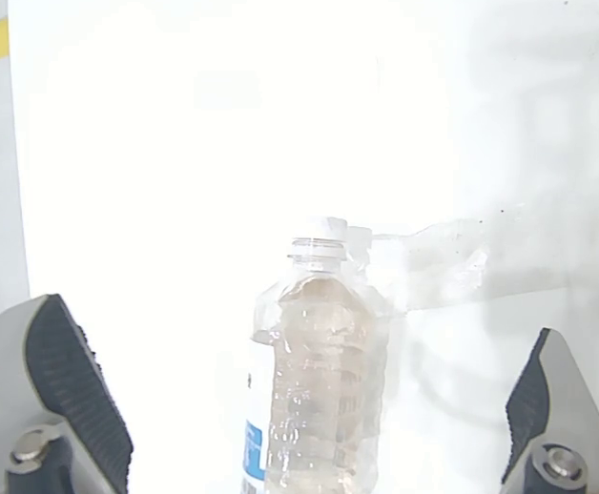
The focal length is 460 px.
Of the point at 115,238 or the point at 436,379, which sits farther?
the point at 115,238

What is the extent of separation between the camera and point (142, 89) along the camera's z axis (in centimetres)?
32.3

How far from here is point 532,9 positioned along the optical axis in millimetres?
247

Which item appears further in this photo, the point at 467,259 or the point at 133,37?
the point at 133,37

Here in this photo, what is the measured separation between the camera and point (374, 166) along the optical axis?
0.270 meters

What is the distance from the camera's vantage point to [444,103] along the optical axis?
259mm

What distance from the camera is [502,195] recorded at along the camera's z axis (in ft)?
0.810

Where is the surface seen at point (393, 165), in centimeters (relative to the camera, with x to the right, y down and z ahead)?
(5.3, -4.6, 26.6)

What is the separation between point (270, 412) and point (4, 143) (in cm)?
130.2

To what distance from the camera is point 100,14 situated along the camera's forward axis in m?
0.337

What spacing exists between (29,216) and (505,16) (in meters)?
0.346

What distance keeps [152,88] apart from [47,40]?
103 millimetres

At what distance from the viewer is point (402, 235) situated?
26.2 centimetres

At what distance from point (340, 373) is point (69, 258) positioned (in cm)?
22.6

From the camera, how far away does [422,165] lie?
26.1 centimetres

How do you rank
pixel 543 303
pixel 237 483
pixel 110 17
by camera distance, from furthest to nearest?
pixel 110 17, pixel 237 483, pixel 543 303

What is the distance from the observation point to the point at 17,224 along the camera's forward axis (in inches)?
47.18

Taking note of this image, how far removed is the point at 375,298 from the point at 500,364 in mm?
78

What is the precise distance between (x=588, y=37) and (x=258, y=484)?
0.284 meters

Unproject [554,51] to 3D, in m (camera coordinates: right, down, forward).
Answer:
(0.131, -0.101, 0.242)

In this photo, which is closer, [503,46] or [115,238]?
[503,46]

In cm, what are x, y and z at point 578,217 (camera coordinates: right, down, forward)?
(14.4, -1.5, 23.4)

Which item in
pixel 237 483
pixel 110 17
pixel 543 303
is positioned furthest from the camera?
pixel 110 17
